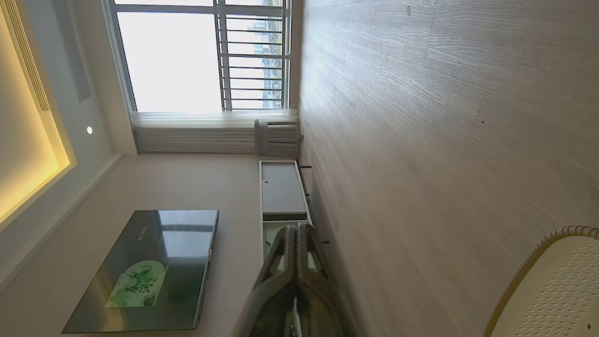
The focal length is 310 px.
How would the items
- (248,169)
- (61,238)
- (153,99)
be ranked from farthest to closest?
(153,99) → (248,169) → (61,238)

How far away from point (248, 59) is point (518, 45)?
11.953 ft

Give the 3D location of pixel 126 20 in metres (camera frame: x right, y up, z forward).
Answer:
(-2.193, 1.874, 3.892)

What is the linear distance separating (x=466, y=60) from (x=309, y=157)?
2.412 metres

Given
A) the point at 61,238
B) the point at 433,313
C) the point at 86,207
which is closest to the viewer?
the point at 433,313

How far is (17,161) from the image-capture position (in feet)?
8.273

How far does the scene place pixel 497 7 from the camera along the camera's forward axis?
63.7 centimetres

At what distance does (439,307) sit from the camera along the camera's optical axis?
0.863 meters

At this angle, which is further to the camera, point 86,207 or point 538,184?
point 86,207

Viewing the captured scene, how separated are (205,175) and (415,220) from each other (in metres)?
2.730

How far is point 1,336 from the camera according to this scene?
1.650 metres

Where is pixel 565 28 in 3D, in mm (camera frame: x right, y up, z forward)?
(423, 222, 491)

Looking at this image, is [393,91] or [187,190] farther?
[187,190]

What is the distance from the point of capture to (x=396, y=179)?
1134 millimetres

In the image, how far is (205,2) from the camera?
3.799 meters

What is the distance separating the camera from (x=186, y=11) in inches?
150.72

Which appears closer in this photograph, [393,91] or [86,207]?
[393,91]

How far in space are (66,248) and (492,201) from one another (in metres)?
2.867

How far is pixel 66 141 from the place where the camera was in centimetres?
296.8

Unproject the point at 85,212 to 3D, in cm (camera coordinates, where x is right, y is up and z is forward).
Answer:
(-197.9, -40.4, 276.8)

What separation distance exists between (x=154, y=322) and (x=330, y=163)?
1477 mm

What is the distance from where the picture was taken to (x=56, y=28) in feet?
10.568

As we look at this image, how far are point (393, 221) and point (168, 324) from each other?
1369 mm
